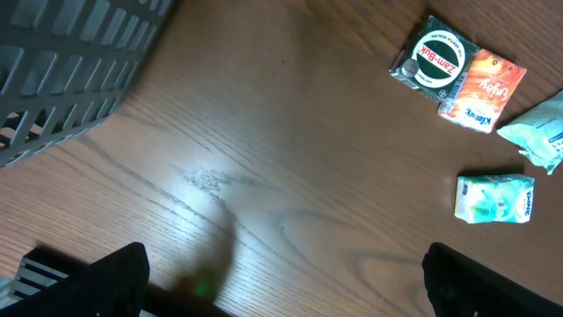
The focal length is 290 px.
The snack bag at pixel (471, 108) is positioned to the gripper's right.
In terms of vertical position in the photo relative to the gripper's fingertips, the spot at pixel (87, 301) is further down.
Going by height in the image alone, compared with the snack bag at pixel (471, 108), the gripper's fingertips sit lower.
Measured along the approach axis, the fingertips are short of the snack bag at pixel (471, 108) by 22 centimetres.
